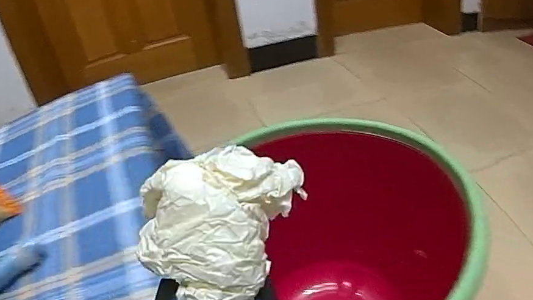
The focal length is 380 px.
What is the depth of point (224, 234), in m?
0.104
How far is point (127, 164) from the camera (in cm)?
31.6
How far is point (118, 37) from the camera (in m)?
1.646
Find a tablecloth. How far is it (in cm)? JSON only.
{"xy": [85, 162], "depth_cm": 33.4}
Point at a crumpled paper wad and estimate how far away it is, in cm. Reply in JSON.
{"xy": [213, 236], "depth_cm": 10.4}
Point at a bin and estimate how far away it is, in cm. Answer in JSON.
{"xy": [371, 236], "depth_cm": 39.7}
